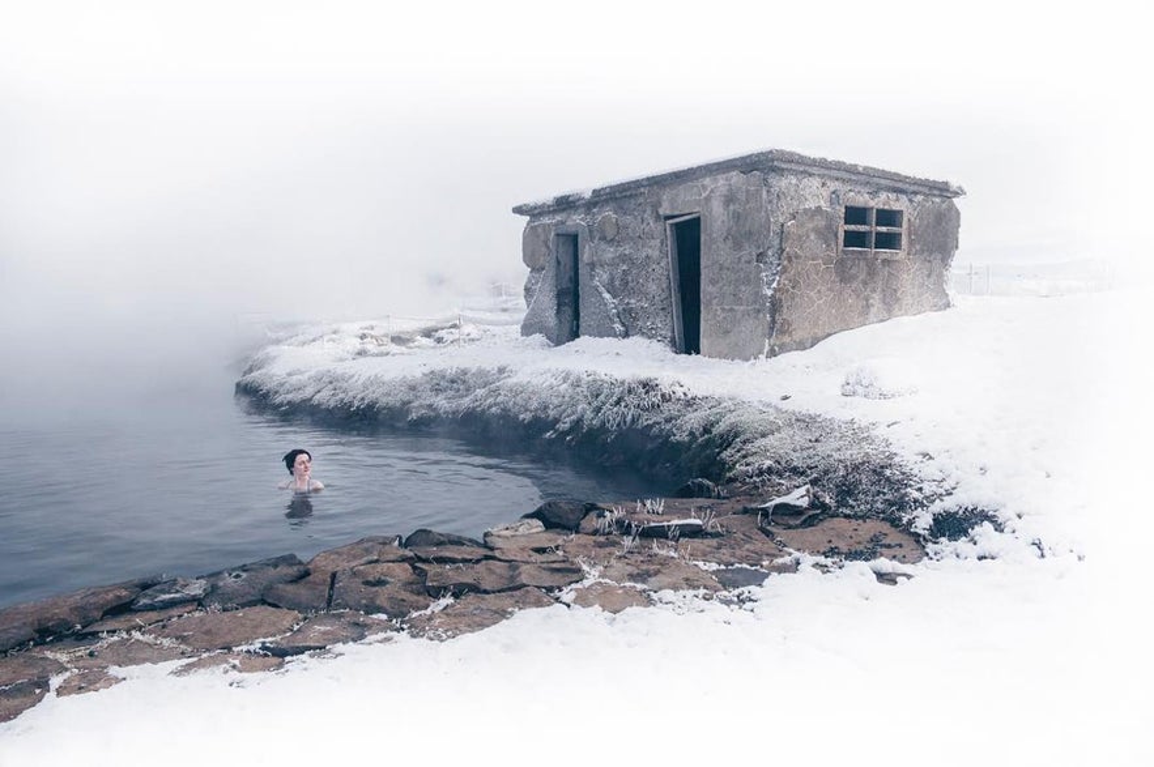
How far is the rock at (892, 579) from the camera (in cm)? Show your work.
Opposite edges: (875, 577), (914, 577)
Actual size ≈ 26.4 cm
Apparent size = 914 - 875 = 39 px
Focal length ≈ 730 px
Depth = focal length · actual size / apparent size = 730 · 26.4 / 39 = 494.2 cm
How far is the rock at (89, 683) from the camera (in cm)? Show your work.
Opposite edges: (55, 689), (122, 679)
Actual size ≈ 33.8 cm
Apparent size = √((122 - 55)² + (689 - 679)²) = 68 px
Depth = focal length · actual size / apparent size = 730 · 33.8 / 68 = 362.9 cm
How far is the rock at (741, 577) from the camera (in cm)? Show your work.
Opposite edges: (716, 579), (770, 574)
Actual size ≈ 36.8 cm
Apparent size = √((770 - 716)² + (579 - 574)²) = 54 px
Depth = focal length · actual size / apparent size = 730 · 36.8 / 54 = 497.5 cm
